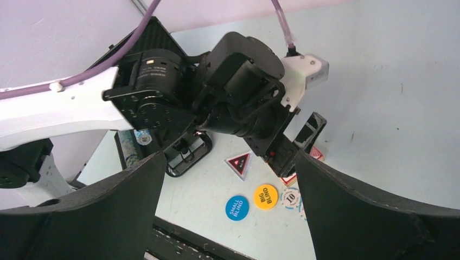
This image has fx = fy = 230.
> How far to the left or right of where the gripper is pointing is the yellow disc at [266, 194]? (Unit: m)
Maybe 0.069 meters right.
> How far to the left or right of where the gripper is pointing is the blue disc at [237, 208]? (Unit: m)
Maybe 0.013 meters right.
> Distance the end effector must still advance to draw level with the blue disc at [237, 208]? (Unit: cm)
Around 9.3 centimeters forward.
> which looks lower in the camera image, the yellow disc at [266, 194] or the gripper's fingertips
The yellow disc at [266, 194] is lower in the camera image.
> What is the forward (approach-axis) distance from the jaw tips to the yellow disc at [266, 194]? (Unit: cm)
11.0 centimeters ahead.
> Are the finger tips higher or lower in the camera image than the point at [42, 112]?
In the camera image, the finger tips appear lower than the point at [42, 112].
